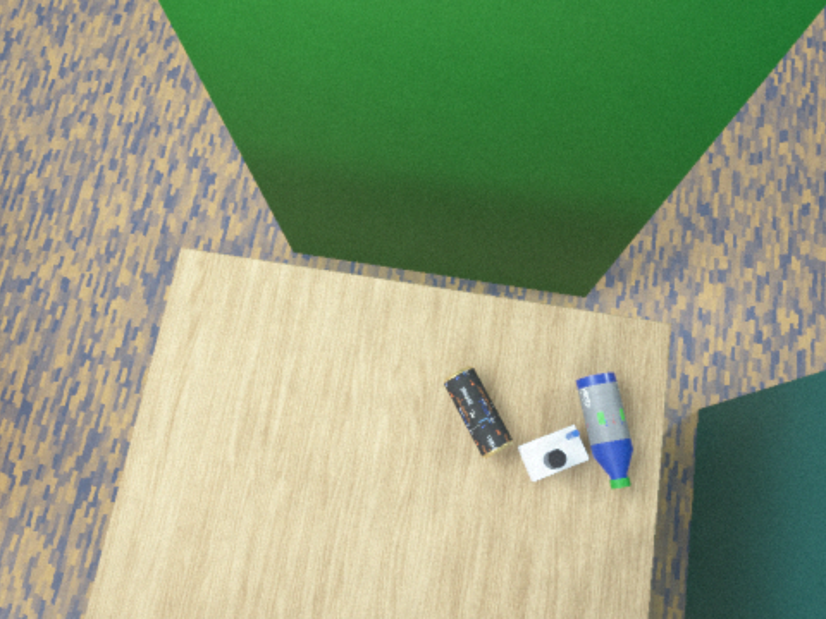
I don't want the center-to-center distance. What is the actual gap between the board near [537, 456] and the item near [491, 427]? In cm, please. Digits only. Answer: 1.3
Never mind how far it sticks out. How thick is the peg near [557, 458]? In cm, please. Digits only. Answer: 2.8
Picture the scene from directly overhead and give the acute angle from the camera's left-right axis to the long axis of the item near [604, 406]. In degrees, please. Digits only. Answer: 80
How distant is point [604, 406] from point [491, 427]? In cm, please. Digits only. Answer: 17.2
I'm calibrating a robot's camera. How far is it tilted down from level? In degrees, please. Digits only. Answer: 75
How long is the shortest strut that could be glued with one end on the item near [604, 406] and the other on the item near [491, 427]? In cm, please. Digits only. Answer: 11.4
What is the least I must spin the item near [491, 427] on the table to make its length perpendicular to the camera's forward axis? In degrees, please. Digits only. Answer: 63
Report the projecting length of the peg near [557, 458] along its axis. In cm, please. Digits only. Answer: 4.5
